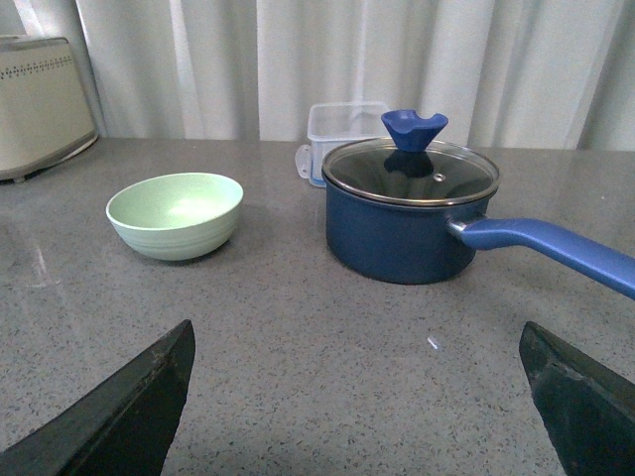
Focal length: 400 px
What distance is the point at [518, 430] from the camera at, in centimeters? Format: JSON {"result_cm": 23.5}
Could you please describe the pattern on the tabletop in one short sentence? The grey tabletop is covered in fine speckles.
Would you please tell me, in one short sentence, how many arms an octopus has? An octopus has eight arms.
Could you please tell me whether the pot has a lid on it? Yes, it does.
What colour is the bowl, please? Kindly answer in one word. Green
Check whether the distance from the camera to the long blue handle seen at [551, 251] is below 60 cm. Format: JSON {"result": true}
